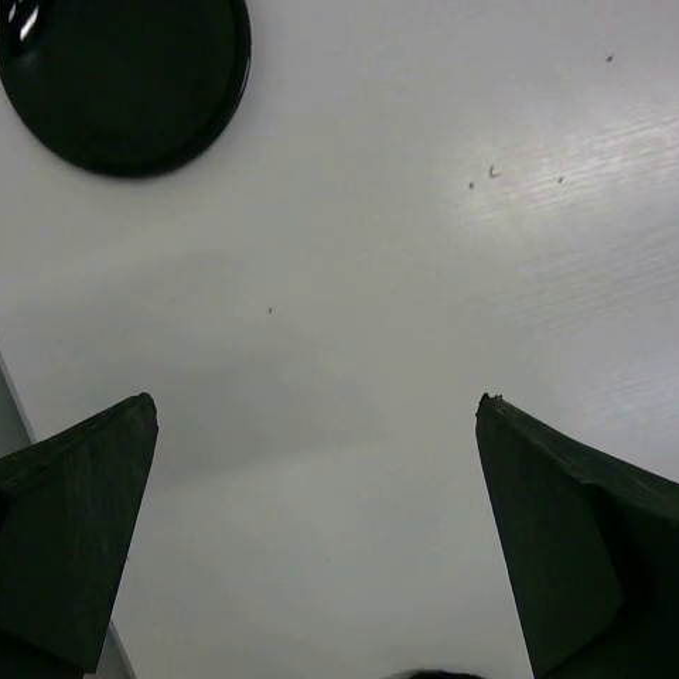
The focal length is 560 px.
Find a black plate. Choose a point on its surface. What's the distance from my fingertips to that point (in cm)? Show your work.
Where the fingertips would meet: pixel (314, 409), depth ≈ 14.9 cm
Black plate: pixel (128, 85), depth ≈ 32.2 cm
Ahead = object depth - fingertip depth = 32.2 - 14.9 = 17.3 cm
Right of the fingertips ≈ -11.7 cm
Down from the fingertips ≈ -16.8 cm
Distance = √(ahead² + right² + down²) = √(17.3² + (-11.7)² + (-16.8)²) = 26.8 cm
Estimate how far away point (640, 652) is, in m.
0.073
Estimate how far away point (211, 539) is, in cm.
38.8
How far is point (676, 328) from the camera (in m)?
0.337
